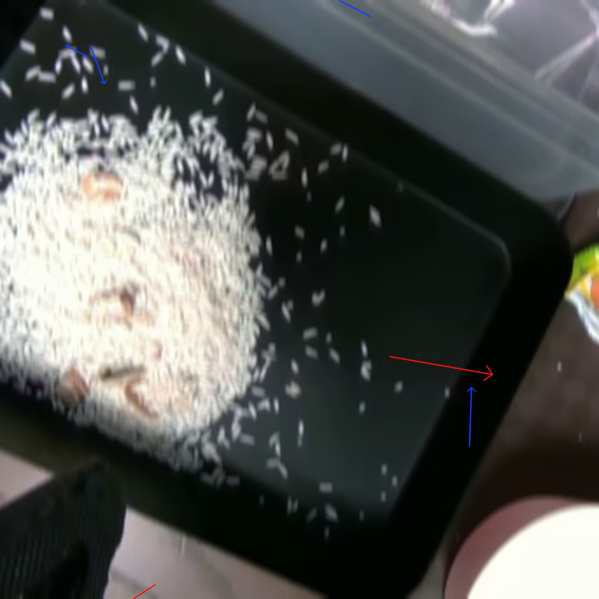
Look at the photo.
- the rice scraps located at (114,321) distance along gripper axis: 145 millimeters
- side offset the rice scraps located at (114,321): left: 108 millimeters
